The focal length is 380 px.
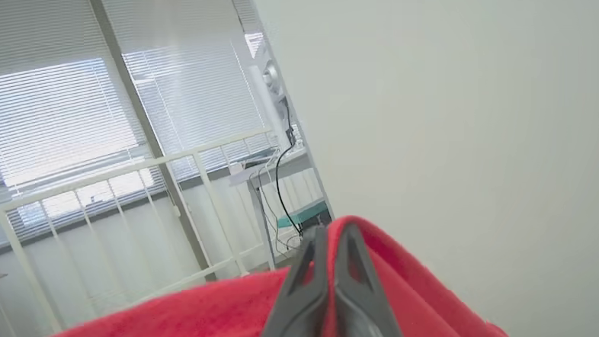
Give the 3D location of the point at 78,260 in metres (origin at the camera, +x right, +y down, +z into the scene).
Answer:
(-1.129, 0.472, 1.956)

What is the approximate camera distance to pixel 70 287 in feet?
6.290

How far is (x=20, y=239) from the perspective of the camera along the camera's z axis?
1871 millimetres

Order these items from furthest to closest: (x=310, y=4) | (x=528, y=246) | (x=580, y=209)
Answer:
(x=310, y=4), (x=528, y=246), (x=580, y=209)

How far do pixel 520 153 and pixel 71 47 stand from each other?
2.249 meters

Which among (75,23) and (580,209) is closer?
(580,209)

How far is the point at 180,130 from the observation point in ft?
7.397

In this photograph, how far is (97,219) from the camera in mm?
2015

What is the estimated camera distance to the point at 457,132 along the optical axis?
26.75 inches

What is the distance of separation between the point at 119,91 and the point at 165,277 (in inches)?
41.43

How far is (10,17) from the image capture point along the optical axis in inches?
78.99

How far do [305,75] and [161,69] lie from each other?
149.4cm

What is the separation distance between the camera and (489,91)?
1.988ft

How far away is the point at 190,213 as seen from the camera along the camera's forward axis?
2196 millimetres

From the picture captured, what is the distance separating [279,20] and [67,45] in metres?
1.567

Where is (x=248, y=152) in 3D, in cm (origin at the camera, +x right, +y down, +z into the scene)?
(-30.9, -9.8, 234.4)

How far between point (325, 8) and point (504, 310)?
0.761 meters

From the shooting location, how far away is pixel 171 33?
2.317 metres

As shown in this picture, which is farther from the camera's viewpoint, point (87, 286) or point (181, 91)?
point (181, 91)

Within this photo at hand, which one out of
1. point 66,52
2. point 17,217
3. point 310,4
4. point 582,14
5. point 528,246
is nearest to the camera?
point 582,14

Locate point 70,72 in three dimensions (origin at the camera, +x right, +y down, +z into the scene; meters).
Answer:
(-1.192, -0.499, 2.080)

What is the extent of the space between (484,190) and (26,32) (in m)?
2.308

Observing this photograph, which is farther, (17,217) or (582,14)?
(17,217)
